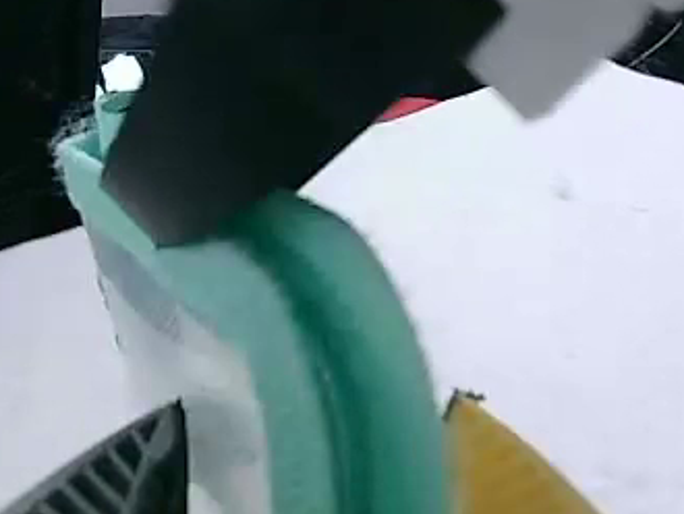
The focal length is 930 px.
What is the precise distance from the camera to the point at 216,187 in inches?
4.24

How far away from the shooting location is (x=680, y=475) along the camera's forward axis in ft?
1.25

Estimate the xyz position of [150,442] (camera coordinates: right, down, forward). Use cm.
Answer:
(-2.4, 2.4, 11.8)

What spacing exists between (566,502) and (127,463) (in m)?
0.05

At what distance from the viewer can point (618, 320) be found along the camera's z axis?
18.49 inches

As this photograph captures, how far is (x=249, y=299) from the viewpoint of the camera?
4.34 inches

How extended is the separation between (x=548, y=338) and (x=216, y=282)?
364mm

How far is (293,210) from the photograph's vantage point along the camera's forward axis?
0.11m

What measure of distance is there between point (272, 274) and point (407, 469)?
0.03 m

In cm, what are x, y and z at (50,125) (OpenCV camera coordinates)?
(-26.1, -11.8, 81.8)

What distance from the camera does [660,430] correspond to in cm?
40.4

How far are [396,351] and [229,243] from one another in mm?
23

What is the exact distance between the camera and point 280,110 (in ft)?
0.34

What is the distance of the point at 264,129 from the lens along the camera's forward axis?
0.10m

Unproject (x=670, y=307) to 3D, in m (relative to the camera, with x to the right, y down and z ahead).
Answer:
(0.160, 0.025, 0.478)

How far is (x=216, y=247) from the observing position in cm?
11.3
